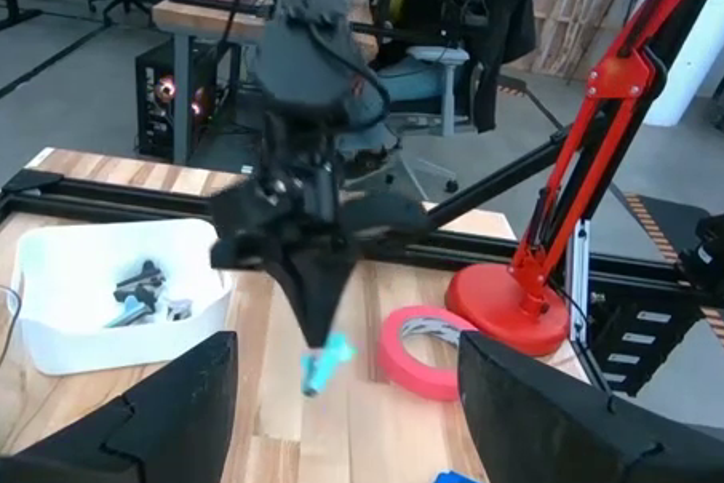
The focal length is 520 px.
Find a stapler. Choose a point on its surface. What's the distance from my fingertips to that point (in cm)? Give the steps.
Where the fingertips would meet: pixel (351, 353), depth ≈ 11.0 cm
Stapler: pixel (330, 359), depth ≈ 42.3 cm
Ahead = object depth - fingertip depth = 42.3 - 11.0 = 31.3 cm
Right of the fingertips ≈ 1.1 cm
Down from the fingertips ≈ 5.9 cm
Distance = sqrt(ahead^2 + right^2 + down^2) = sqrt(31.3^2 + 1.1^2 + 5.9^2) = 31.9 cm
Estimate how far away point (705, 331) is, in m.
2.107
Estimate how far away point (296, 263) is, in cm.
38.8
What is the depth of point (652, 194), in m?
3.100
